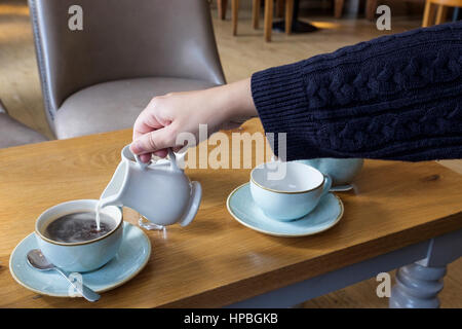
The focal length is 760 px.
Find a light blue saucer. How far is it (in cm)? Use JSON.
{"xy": [92, 279], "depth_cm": 91.2}
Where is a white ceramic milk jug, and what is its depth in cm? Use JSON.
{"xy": [153, 190], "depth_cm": 96.2}
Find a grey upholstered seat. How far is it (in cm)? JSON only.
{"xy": [114, 105], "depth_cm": 172.4}
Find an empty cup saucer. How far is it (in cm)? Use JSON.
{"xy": [283, 228], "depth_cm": 101.0}
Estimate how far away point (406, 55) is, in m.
0.879
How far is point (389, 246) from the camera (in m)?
1.033
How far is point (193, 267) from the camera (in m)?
0.958
